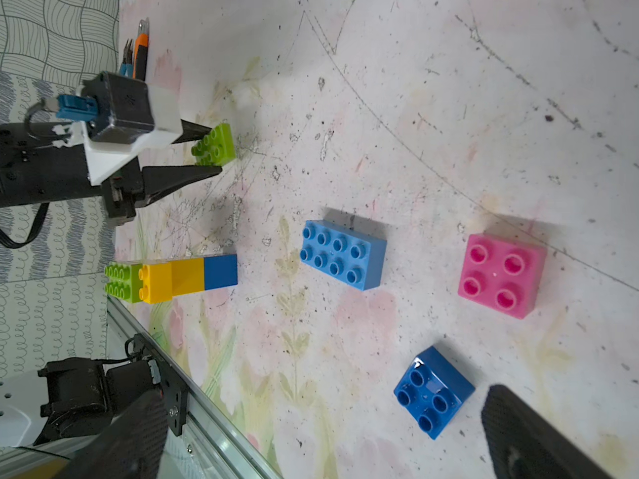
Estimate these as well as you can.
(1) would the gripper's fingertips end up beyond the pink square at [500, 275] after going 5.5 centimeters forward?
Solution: no
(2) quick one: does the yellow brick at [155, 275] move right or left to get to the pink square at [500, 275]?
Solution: right
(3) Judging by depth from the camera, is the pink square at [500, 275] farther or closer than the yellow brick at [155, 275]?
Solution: closer
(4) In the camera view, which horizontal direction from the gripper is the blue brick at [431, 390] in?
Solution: right
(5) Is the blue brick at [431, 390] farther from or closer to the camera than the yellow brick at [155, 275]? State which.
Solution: closer
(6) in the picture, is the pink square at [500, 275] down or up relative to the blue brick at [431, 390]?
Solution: up
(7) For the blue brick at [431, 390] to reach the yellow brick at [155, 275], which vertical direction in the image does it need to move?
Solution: up
